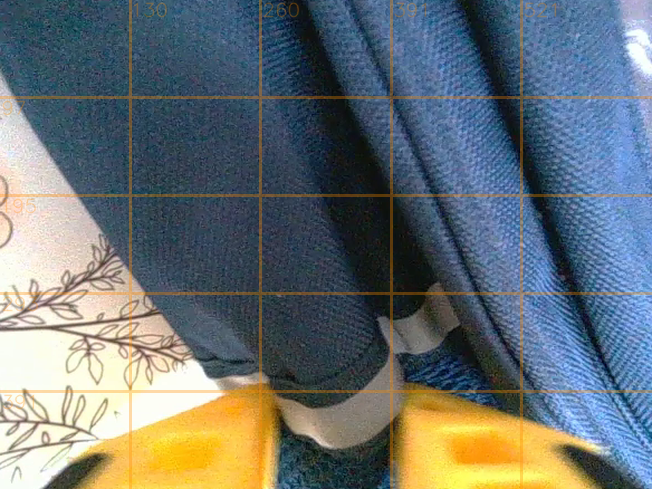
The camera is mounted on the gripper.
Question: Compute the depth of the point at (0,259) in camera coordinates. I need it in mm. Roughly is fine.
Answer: Approximately 79 mm

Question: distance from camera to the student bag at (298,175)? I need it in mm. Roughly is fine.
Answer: Approximately 68 mm

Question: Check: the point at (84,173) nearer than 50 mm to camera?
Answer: No

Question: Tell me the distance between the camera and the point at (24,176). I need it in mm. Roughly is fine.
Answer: Approximately 80 mm

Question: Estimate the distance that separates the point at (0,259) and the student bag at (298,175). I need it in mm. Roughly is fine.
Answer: Approximately 58 mm

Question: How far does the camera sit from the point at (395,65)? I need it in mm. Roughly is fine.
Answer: Approximately 61 mm

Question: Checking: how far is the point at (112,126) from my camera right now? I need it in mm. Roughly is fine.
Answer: Approximately 66 mm

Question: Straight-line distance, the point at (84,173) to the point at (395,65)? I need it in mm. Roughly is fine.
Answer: Approximately 52 mm

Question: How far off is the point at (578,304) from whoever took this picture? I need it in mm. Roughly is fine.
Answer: Approximately 77 mm

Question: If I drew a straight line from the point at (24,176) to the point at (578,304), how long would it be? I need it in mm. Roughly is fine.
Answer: Approximately 104 mm

